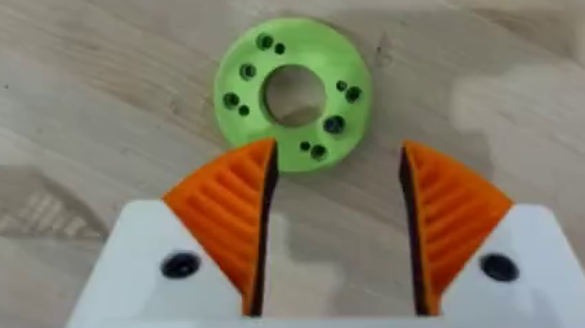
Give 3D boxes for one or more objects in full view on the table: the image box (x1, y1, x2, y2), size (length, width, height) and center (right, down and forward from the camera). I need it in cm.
green ring: [214, 18, 372, 172]; [8.6, 8.1, 2.1]; [0.2, -4.1, 29.2] cm

